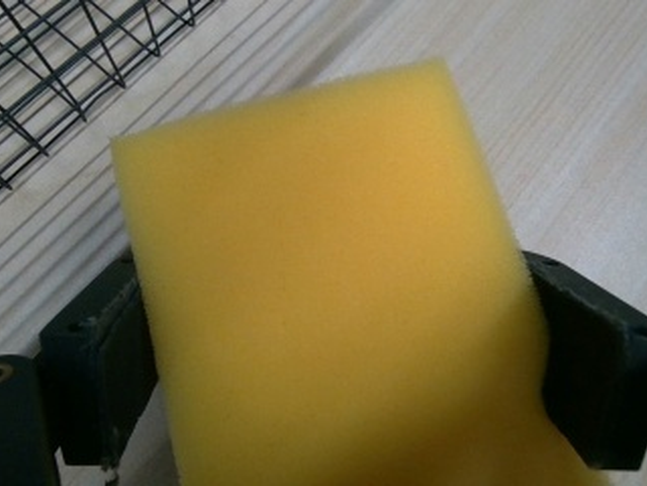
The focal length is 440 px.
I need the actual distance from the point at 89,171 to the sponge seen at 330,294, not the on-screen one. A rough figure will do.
Approximately 8 centimetres
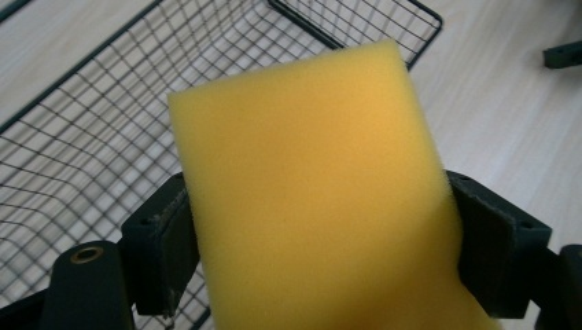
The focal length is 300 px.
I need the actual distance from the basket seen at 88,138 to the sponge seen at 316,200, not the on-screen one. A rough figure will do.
Approximately 23 centimetres
